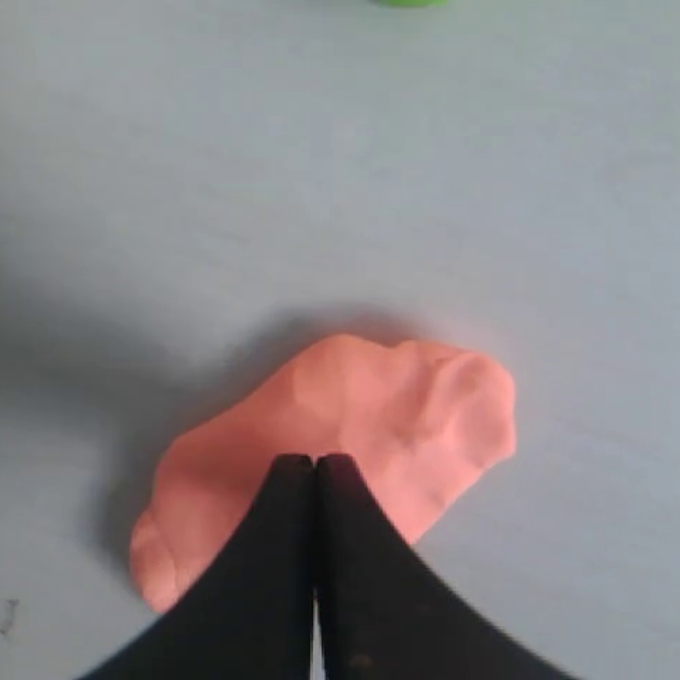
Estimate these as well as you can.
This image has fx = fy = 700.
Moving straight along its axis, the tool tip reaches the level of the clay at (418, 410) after 1.3 cm.
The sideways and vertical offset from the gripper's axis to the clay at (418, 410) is 1.9 cm to the right and 1.2 cm up.
